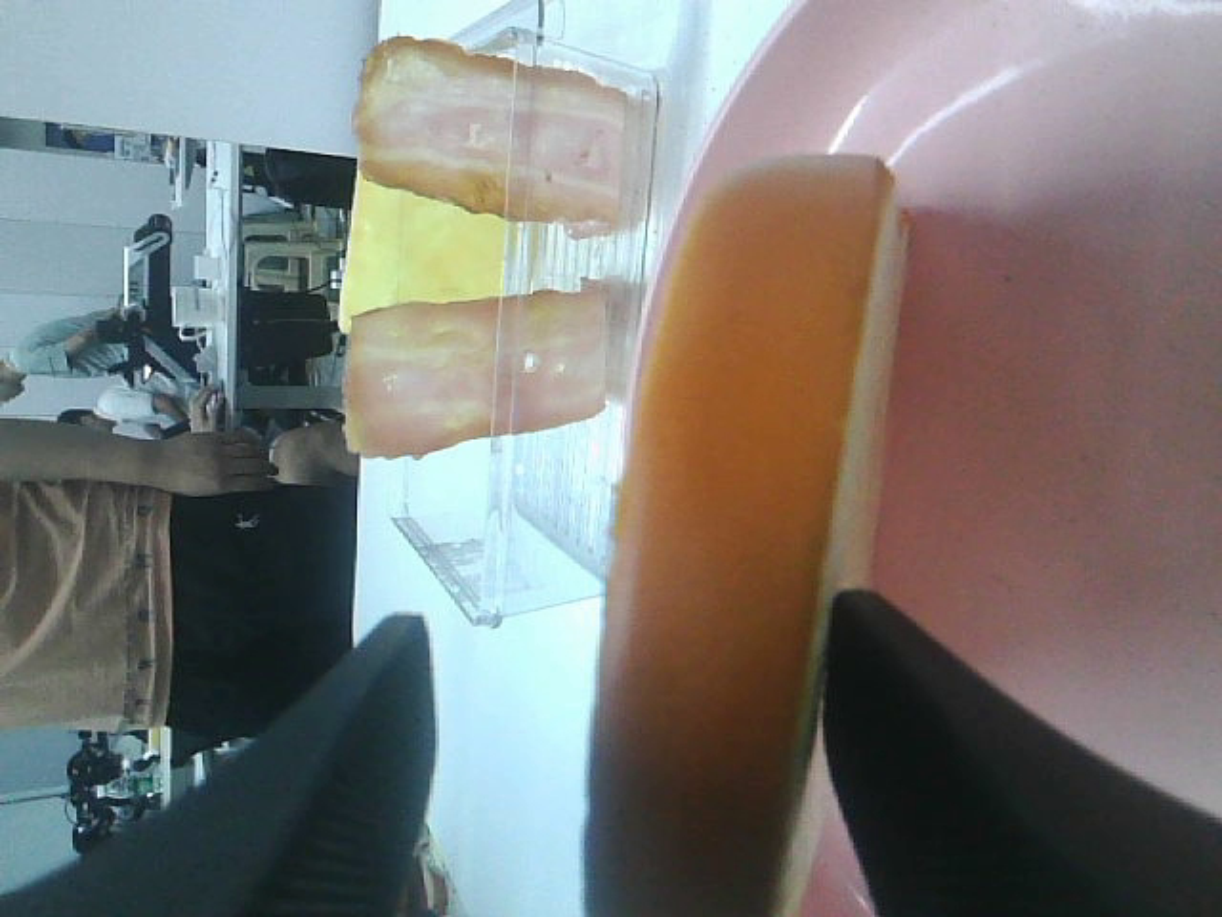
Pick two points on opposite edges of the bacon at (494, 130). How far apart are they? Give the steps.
True size ≈ 4.4 cm
Endpoints: (477, 210), (511, 59)
Apparent size = √((511 - 477)² + (210 - 59)²) = 155 px
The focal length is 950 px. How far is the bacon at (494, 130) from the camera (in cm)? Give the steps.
Depth = focal length · true size / apparent size = 950 · 4.4 / 155 = 27.0 cm
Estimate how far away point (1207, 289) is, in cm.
14.2
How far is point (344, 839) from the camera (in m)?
0.088
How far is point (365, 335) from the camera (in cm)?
26.1
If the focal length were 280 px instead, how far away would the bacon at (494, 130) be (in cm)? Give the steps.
Depth = focal length · true size / apparent size = 280 · 4.4 / 155 = 7.9 cm
